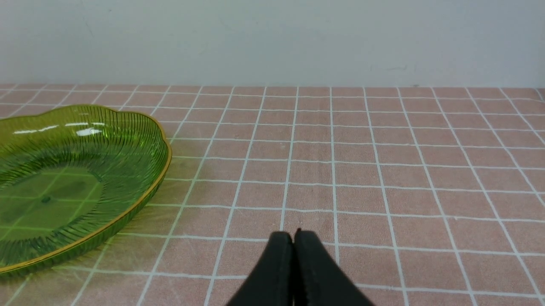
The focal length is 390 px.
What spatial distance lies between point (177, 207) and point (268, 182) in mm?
98

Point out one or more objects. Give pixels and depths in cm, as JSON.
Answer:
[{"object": "plate", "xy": [64, 179], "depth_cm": 42.5}]

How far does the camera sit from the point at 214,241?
35.4cm

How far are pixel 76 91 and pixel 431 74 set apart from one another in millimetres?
558

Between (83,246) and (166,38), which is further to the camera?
(166,38)

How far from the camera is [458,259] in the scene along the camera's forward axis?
331 mm

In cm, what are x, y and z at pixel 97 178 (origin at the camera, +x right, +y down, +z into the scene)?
(-20.1, 2.0, 42.6)

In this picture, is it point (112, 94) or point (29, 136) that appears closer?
point (29, 136)

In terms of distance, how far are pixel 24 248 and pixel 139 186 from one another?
0.114 meters

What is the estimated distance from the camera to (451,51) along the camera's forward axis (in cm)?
57.1

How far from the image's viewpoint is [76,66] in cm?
63.0

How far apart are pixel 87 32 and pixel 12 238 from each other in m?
0.360

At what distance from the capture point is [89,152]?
1.512 ft

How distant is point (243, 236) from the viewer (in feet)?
1.174

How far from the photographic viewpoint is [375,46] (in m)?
0.574

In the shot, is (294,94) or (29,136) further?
(294,94)

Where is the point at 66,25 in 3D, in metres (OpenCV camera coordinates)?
(-0.324, -0.205, 0.587)

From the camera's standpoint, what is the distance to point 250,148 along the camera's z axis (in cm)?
47.8
